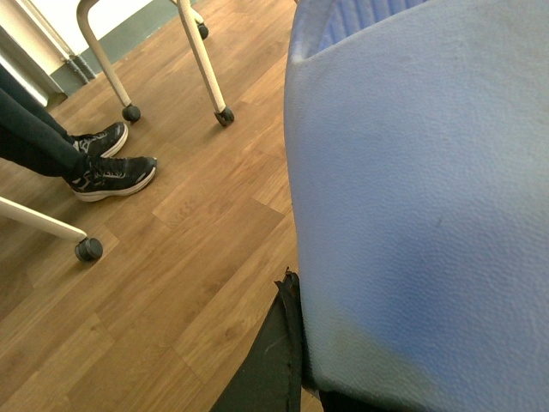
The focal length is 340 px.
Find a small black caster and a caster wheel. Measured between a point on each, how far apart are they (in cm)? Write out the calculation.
Small black caster: pixel (130, 113), depth ~ 108.9 cm
Caster wheel: pixel (88, 251), depth ~ 80.0 cm
Gap in the image plane ~ 40.4 cm
Depth gap = 108.9 - 80.0 = 28.9 cm
Straight-line distance = sqrt(gap in the image plane**2 + depth gap**2) = sqrt(40.4**2 + 28.9**2) = 49.7 cm
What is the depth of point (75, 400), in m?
0.641
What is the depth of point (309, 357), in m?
0.073
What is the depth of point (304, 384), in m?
0.072
